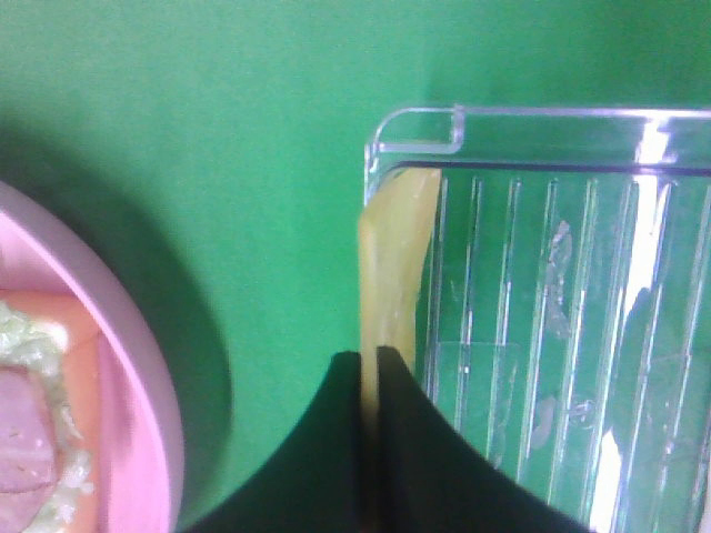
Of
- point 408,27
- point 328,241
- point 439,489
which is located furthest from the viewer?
point 328,241

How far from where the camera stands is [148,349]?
0.580 feet

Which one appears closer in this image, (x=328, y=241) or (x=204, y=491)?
(x=328, y=241)

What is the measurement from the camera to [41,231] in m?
0.167

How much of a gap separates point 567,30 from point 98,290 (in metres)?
0.158

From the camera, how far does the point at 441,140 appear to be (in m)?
0.174

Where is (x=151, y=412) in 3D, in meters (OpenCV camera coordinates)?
(-0.062, 0.050, 0.170)

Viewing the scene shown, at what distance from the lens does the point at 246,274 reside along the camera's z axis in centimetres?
19.6

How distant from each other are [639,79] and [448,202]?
0.064 meters

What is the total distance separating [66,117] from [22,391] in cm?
9.3

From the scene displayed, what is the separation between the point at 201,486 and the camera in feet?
0.728

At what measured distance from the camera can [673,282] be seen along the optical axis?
17.6 centimetres

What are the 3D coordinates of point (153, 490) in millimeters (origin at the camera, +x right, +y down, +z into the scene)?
(-76, 92, 211)

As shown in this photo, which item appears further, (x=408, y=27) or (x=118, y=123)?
(x=118, y=123)

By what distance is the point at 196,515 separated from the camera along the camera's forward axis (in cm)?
22.6

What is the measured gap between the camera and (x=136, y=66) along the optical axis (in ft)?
0.600

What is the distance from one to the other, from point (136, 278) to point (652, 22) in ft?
0.603

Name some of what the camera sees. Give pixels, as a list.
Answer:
- yellow cheese slice (399, 250)
